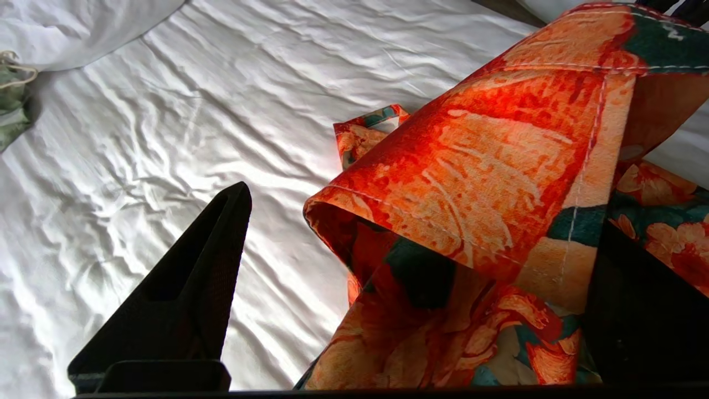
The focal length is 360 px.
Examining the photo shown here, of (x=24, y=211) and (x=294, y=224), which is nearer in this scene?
(x=294, y=224)

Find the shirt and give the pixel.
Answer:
(476,183)

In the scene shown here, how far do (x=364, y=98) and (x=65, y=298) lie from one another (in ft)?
1.54

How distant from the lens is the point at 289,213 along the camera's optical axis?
18.06 inches

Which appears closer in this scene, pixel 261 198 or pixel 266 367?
pixel 266 367

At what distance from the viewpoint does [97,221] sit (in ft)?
1.64

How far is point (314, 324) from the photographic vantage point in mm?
385

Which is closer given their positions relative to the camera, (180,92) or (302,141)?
(302,141)

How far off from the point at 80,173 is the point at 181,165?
0.553 feet

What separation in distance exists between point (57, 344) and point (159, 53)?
1.667 feet

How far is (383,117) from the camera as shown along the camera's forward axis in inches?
19.41

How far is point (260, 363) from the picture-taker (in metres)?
0.38

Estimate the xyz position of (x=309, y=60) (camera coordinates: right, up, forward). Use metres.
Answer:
(-0.073, 0.243, 0.596)

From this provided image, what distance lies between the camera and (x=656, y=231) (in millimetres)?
364

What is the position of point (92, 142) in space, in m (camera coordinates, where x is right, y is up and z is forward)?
(-0.418, 0.104, 0.574)

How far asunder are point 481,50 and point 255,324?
503 millimetres

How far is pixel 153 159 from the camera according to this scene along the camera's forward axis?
53.7 centimetres

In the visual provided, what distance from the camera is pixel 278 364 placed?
1.221 feet
